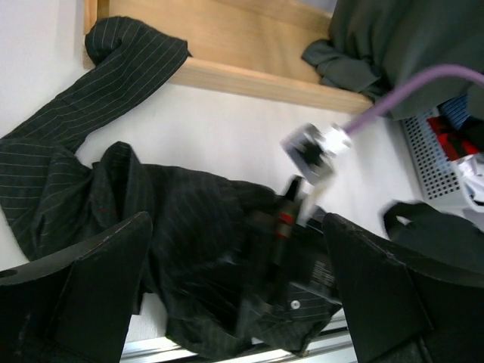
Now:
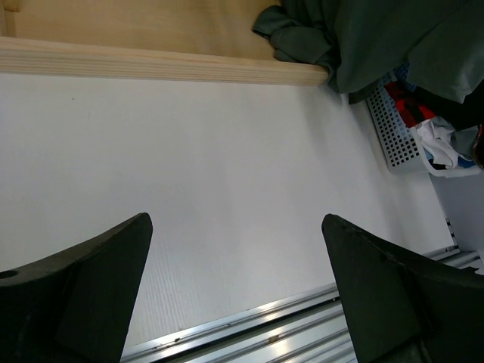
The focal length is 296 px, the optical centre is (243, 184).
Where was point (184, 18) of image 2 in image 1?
[243, 40]
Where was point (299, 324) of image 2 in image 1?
[329, 343]
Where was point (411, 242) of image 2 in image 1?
hidden
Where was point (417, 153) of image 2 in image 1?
[457, 187]
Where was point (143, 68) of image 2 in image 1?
[206, 78]
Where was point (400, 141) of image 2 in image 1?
[439, 175]
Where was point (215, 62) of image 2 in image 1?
[270, 80]
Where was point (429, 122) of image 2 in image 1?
[472, 158]
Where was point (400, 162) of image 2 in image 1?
[438, 195]
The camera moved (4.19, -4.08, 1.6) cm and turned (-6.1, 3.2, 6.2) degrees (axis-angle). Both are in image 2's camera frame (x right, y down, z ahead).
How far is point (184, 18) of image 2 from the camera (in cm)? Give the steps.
Same point in image 1: (243, 40)
Lens distortion: small
Without the rotation = (243, 40) rotated by (6.1, -3.2, -6.2) degrees = (208, 0)
Shift in x = 208 - 184 = 24 px
Pixels from centre = 208 - 243 = -35 px
Depth = (focal length · move right - pixels from centre · move ahead) / shift = (296 · 4.19 - (-35) · 1.6) / 24 = (1240.24 - (-56)) / 24 = 1296.24 / 24 = 54.0 cm
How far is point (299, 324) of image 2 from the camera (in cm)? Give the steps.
Same point in image 1: (329, 343)
Lens distortion: small
Without the rotation = (329, 343) rotated by (6.1, -3.2, -6.2) degrees = (322, 294)
Shift in y = 294 - 324 = -30 px
Pixels from centre = 294 - 184 = 110 px
Depth = (focal length · move down - pixels from centre · move ahead) / shift = (296 · (-4.08) - 110 · 1.6) / (-30) = (-1207.68 - 176) / (-30) = -1383.68 / (-30) = 46.1 cm
